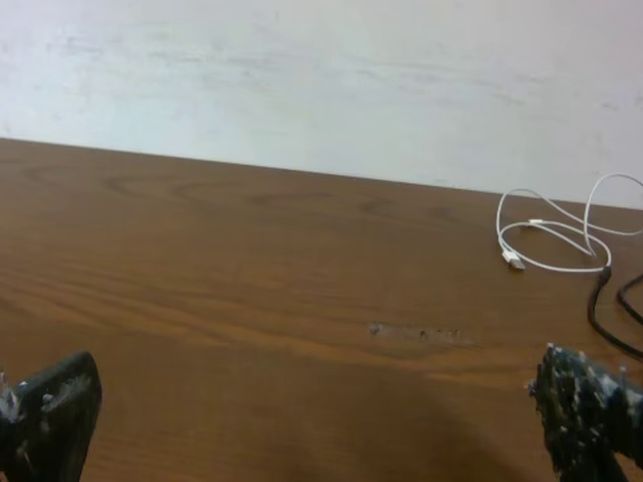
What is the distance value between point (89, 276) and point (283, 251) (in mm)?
185

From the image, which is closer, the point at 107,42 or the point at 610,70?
the point at 610,70

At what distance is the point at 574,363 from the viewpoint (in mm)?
86

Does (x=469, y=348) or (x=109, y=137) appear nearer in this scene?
(x=469, y=348)

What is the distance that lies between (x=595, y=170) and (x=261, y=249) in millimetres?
454

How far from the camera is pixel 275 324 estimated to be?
1.168ft

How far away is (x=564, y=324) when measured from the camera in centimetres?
38.3

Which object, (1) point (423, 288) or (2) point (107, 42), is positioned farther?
(2) point (107, 42)

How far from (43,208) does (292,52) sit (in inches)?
13.92

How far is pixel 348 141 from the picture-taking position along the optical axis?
601mm

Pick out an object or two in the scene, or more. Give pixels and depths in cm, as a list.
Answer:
- white wall [314, 67]: 55.6 cm

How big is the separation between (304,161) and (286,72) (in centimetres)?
12.3

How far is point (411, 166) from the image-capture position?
0.608m

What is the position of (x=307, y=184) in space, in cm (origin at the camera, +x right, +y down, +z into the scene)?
(-1.9, -7.8, 59.4)

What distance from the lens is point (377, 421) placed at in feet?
0.941

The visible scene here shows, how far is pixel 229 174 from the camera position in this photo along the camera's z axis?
603 millimetres

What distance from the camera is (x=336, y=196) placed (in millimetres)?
568

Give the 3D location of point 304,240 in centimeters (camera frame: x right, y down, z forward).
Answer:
(-1.8, -0.1, 47.2)
